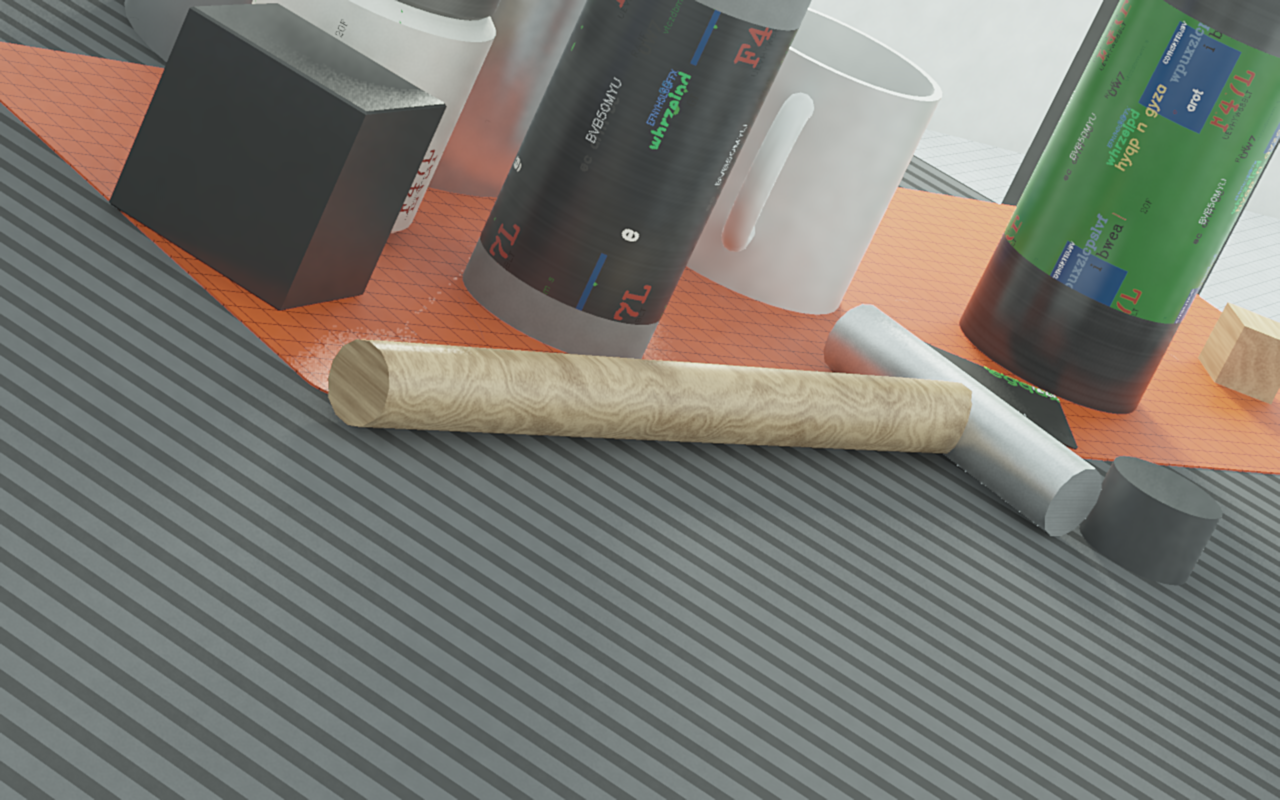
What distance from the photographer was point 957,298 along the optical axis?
145.5 centimetres

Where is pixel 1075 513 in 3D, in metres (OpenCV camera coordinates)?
(0.146, 0.038, 1.237)

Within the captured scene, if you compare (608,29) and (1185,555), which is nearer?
(608,29)

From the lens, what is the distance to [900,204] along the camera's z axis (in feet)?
5.089

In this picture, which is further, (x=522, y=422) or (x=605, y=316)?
(x=605, y=316)

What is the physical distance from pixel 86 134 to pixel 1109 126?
0.397 m

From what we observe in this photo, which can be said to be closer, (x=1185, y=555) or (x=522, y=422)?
(x=522, y=422)

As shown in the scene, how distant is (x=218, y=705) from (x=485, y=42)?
0.384 m

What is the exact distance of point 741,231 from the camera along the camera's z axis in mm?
1294

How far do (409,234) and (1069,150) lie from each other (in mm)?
282

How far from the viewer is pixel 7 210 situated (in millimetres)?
1090

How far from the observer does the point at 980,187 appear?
4636 millimetres

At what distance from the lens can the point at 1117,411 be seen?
4.602 feet

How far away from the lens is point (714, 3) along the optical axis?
1150 millimetres

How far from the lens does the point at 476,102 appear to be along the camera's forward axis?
50.29 inches

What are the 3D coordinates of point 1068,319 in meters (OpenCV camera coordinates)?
(0.160, -0.030, 1.381)

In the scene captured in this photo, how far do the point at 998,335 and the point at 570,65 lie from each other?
281 millimetres
